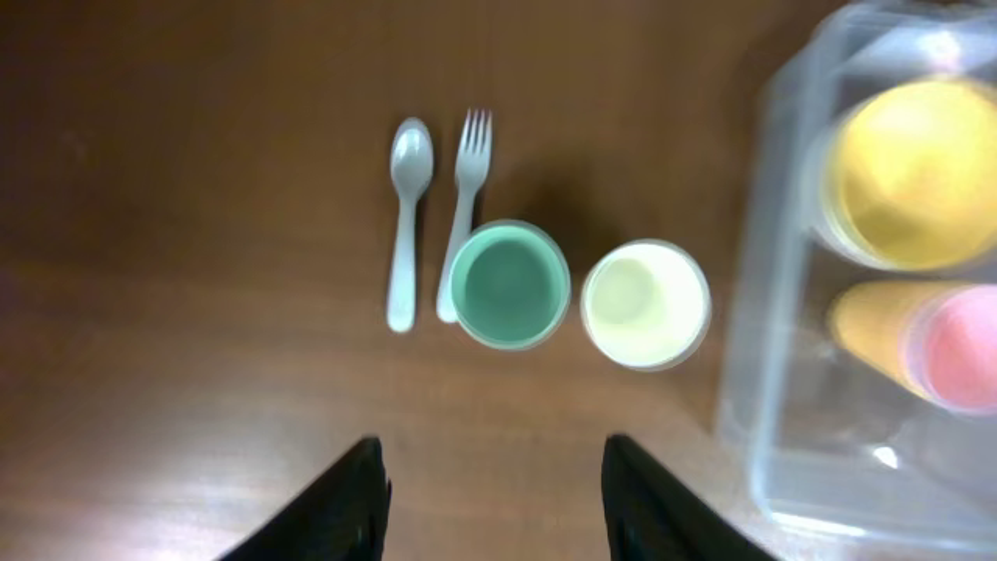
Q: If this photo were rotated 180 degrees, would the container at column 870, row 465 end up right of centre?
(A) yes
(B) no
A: B
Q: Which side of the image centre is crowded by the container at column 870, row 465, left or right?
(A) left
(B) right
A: B
